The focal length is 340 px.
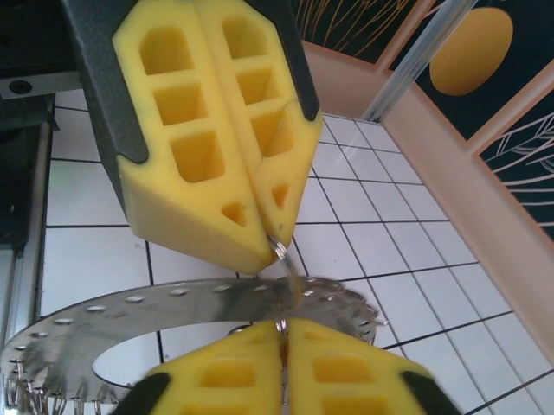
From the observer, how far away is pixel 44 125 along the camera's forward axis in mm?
433

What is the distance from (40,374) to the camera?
117 millimetres

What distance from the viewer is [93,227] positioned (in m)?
0.374

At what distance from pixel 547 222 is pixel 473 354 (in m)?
0.284

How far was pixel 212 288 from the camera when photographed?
0.307ft

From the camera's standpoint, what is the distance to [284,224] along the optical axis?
0.081 meters

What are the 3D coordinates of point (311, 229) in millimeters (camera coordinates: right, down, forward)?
(52, 28, 518)

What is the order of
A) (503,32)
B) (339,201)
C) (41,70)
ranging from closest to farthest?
(41,70), (339,201), (503,32)

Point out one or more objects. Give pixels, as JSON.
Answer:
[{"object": "keyring", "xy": [157, 319]}]

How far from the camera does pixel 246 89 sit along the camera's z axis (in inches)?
3.33

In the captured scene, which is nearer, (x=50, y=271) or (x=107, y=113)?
(x=107, y=113)

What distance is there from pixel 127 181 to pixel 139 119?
0.50 inches

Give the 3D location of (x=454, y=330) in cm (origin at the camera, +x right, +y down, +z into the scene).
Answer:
(26.8, 18.0, 51.1)

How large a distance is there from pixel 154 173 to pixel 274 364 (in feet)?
0.146

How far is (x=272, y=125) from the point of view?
0.087m

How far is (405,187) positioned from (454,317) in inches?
11.36

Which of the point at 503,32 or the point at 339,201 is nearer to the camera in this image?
the point at 339,201

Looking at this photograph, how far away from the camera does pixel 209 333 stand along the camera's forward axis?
35.6 cm
